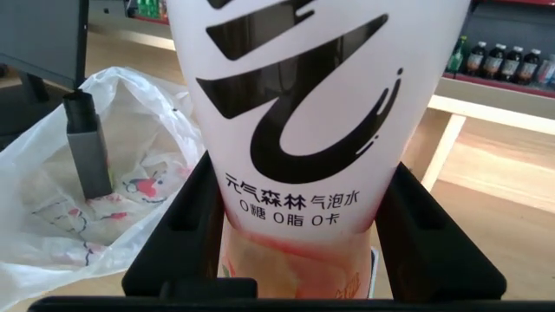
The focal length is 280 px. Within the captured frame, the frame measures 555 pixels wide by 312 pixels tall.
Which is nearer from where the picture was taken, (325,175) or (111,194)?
(325,175)

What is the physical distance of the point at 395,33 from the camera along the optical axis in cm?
5.1

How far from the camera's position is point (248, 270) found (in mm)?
101

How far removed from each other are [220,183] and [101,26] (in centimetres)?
63.8

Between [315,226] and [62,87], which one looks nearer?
[315,226]

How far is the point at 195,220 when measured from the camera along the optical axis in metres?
0.084

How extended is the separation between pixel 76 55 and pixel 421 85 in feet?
1.662

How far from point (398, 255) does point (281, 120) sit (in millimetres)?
55

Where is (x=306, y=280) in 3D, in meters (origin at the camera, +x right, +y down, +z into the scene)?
(0.010, 0.042, 0.095)

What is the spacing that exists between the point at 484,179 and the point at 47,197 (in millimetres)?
667

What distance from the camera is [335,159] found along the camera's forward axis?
0.221 feet

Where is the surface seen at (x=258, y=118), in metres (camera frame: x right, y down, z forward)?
(-0.004, -0.008, 0.062)

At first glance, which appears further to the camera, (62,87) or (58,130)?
(62,87)

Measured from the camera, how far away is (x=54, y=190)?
1.242 ft

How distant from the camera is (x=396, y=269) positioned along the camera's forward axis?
0.084 metres

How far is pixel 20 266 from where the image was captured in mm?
261

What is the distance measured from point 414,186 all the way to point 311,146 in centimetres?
4.7

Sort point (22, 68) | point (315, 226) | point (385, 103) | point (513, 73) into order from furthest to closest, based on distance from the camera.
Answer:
point (513, 73)
point (22, 68)
point (315, 226)
point (385, 103)

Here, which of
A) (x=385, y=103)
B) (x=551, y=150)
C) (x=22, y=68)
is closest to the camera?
(x=385, y=103)

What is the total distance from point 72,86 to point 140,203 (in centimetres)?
22.0

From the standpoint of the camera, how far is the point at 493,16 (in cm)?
160.7

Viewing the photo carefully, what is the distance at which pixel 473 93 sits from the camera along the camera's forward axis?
1.362 ft

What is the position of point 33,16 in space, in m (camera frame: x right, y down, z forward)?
(-0.389, -0.227, 0.452)
